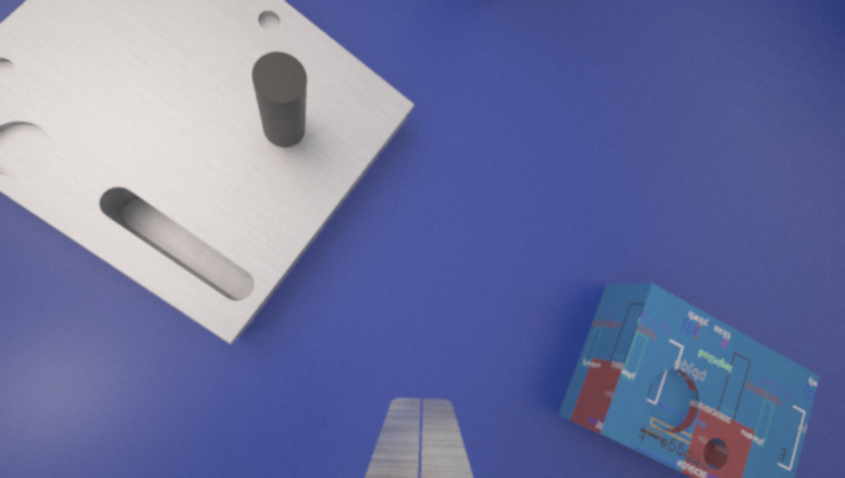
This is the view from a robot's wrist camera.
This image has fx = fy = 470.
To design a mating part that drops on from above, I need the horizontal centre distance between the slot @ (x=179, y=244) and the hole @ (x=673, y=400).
23 centimeters

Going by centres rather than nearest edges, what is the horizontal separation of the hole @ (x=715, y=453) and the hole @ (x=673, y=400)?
3 centimeters

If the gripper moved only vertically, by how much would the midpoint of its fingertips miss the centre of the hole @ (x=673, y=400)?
14 centimeters

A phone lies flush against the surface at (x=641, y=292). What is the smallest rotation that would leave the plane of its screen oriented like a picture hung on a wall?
0 deg

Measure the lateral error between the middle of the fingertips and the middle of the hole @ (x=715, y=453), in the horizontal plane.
17 centimeters

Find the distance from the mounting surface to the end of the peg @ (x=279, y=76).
5 centimeters

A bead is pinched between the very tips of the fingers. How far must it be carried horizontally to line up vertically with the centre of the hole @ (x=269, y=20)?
15 centimeters

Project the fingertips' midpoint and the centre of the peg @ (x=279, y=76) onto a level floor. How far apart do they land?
10 centimeters

